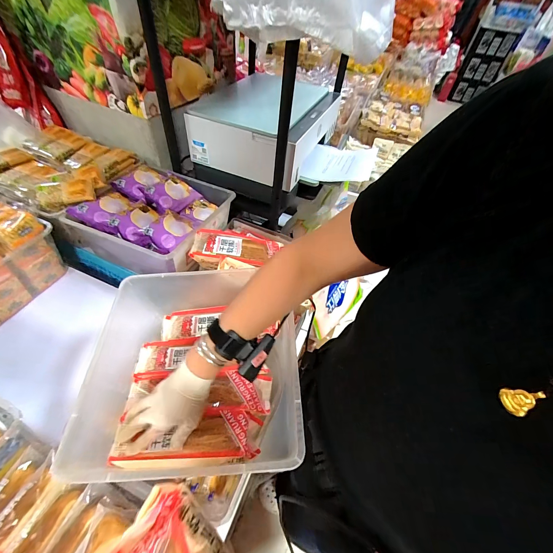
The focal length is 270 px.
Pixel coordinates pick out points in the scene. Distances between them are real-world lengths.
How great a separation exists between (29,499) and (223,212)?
0.596 meters

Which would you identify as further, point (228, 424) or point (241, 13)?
point (228, 424)

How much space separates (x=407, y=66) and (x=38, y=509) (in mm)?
3054

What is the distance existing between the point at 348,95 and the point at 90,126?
942 millimetres

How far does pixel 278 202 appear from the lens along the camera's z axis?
2.480 feet

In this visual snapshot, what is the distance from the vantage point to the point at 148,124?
2.258ft

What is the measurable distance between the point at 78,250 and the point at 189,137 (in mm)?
420

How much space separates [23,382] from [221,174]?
0.634 metres

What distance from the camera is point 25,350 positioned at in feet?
1.839

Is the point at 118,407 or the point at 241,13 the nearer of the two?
the point at 241,13

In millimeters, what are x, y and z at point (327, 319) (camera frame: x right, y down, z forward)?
(208, 177, 1120)

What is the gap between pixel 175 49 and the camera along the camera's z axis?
0.650m

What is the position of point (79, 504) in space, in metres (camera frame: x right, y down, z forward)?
(-0.268, 0.309, 0.371)

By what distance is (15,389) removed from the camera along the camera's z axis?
50.9cm

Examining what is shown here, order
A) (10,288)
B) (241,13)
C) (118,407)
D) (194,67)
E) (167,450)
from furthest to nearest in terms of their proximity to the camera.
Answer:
(194,67)
(10,288)
(118,407)
(167,450)
(241,13)

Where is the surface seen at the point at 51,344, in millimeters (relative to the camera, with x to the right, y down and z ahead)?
(-471, 141, 572)

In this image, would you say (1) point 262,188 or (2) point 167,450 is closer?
(2) point 167,450

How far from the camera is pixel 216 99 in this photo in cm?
75.5

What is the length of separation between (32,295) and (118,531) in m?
0.523

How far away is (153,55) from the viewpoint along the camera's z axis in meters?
0.573

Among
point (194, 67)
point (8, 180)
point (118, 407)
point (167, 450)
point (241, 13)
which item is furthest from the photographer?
point (194, 67)

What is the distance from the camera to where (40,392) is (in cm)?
50.9

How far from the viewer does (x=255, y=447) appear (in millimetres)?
426
